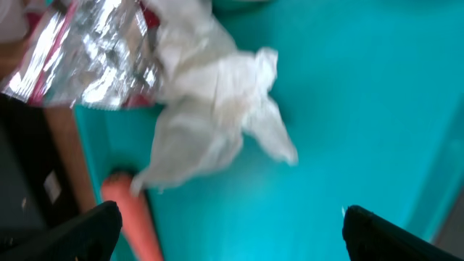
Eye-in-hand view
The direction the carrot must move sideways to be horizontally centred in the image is right.
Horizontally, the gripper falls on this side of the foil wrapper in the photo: right
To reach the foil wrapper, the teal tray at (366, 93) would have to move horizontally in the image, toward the left.
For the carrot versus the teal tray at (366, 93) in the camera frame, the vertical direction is down.
